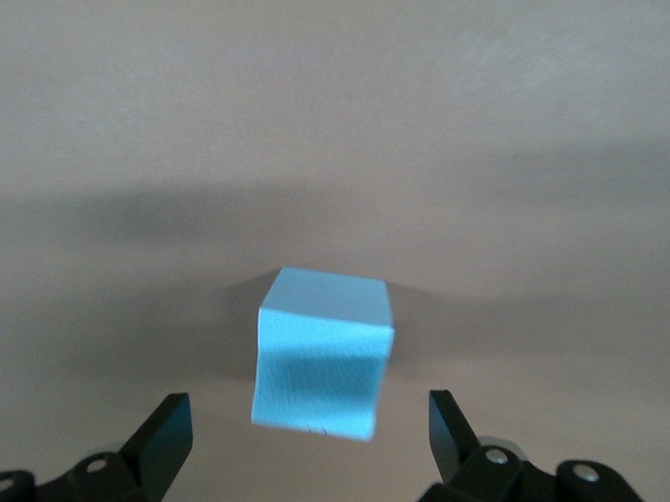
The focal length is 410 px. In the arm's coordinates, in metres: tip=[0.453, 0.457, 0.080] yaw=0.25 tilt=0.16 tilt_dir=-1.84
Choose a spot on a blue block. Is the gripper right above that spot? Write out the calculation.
Blue block: pixel (321, 356)
Going straight down, the gripper lands at: (313, 388)
Gap right in the picture ~ 0.004 m
Gap up in the picture ~ 0.016 m
Picture right, in the arm's axes = (cos(yaw), sin(yaw)) = (cos(0.25), sin(0.25)) = (0.969, 0.247)
Picture up, in the arm's axes = (-sin(yaw), cos(yaw)) = (-0.247, 0.969)
Move = gap right * picture right + gap up * picture up = 0.004 * (0.969, 0.247) + 0.016 * (-0.247, 0.969) = (0.000, 0.016) m
New position = tip + move = (0.453, 0.457) + (0.000, 0.016) = (0.453, 0.473) m
Distance to move = sqrt(0.000**2 + 0.016**2) = 0.016 m
Lined up (within 0.02 m)? 0.016 < 0.02, so yes
